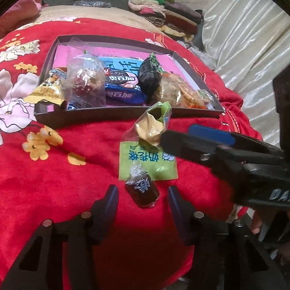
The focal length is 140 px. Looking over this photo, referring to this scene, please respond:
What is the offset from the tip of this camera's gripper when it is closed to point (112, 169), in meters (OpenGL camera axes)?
(-0.031, 0.019, -0.002)

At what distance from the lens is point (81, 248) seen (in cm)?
4.7

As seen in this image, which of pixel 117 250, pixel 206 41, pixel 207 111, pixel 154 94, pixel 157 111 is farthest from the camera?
pixel 206 41

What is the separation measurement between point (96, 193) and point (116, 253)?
57mm

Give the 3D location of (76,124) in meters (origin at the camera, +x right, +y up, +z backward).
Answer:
(-0.065, 0.021, -0.118)

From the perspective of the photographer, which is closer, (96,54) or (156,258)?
(156,258)

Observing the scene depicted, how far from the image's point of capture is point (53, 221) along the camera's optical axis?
2.43 inches

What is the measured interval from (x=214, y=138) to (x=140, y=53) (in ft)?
0.871

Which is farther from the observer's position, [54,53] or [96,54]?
[96,54]

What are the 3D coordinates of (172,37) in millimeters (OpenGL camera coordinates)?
(329, 1296, -1261)

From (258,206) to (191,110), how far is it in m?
0.155

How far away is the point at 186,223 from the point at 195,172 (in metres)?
0.113

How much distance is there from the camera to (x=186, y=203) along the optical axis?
90 mm

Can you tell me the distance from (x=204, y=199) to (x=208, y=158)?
0.107 meters

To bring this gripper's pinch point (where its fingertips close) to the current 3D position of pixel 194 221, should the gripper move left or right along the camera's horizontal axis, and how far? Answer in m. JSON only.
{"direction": "right", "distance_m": 0.031}

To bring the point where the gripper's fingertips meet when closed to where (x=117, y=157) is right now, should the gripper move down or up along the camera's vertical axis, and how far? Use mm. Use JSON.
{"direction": "up", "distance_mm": 30}

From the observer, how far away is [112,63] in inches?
8.41

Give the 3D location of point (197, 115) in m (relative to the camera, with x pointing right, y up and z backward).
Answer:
(0.082, 0.047, -0.201)

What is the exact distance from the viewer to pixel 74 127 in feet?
0.383

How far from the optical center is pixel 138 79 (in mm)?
170

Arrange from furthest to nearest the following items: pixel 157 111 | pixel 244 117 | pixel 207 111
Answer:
pixel 244 117 > pixel 207 111 > pixel 157 111

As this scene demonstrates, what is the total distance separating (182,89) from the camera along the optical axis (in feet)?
0.683

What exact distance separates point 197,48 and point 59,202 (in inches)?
73.52

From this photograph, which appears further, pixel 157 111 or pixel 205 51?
pixel 205 51

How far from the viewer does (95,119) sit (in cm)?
12.6

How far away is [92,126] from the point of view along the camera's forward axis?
0.413 feet

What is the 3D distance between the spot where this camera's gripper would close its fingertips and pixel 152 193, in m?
0.010
